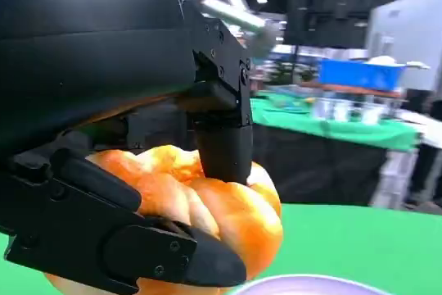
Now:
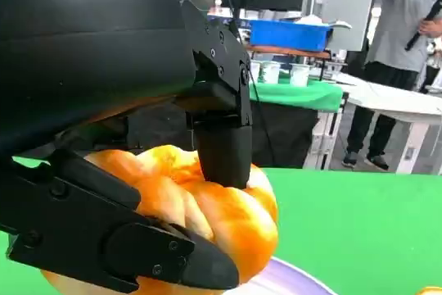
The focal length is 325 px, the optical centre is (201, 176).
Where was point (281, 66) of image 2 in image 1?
[354, 105]
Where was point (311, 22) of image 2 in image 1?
[383, 62]
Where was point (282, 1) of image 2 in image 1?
[345, 39]
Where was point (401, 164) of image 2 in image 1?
out of view
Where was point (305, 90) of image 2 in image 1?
[377, 129]
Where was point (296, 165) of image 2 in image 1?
[363, 204]
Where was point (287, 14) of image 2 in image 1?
[353, 52]
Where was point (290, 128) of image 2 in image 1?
[359, 166]
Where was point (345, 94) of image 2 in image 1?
[420, 134]
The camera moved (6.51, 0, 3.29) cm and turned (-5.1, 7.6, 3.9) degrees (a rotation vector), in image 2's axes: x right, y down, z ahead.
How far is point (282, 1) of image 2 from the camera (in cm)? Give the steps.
Same point in image 1: (345, 39)
Lens distortion: small
With the camera's turn undone = (345, 39) rotated by (5.1, -7.6, -3.9) degrees = (291, 3)
Disparity in x = 291 - 282 = 9 px, too small to triangulate
Depth by eye ≈ 206.4 cm
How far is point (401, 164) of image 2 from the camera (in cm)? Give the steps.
Same point in image 1: out of view, so can't triangulate
Depth by eye ≈ 115.8 cm
